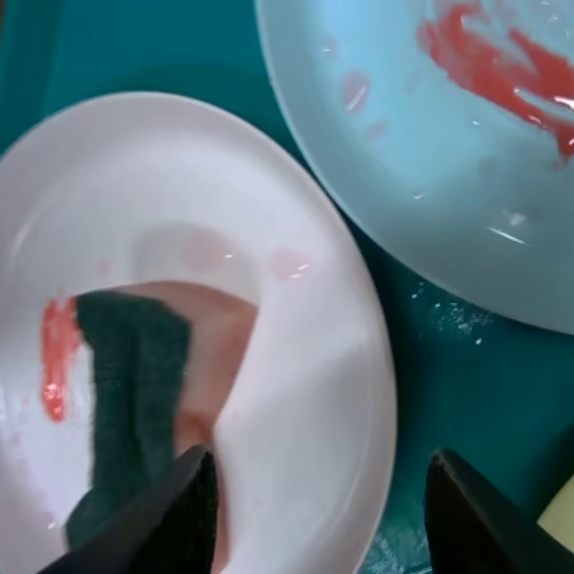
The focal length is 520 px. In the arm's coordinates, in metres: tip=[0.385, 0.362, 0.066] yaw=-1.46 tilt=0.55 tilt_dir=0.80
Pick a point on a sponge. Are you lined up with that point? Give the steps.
Sponge: pixel (129, 397)
Going straight down, the gripper lands at: (386, 409)
Error right in the picture ≈ -0.072 m
Error up in the picture ≈ 0.001 m
Picture right, in the arm's axes = (cos(yaw), sin(yaw)) = (cos(-1.46), sin(-1.46)) = (0.111, -0.994)
Picture up, in the arm's axes = (-sin(yaw), cos(yaw)) = (0.994, 0.111)
Move = error right * picture right + error up * picture up = -0.072 * (0.111, -0.994) + 0.001 * (0.994, 0.111) = (-0.007, 0.072) m
New position = tip + move = (0.385, 0.362) + (-0.007, 0.072) = (0.378, 0.434) m
Length of the move = sqrt((-0.007)^2 + 0.072^2) = 0.072 m
Lined up (within 0.02 m)? 0.072 >= 0.02, so no
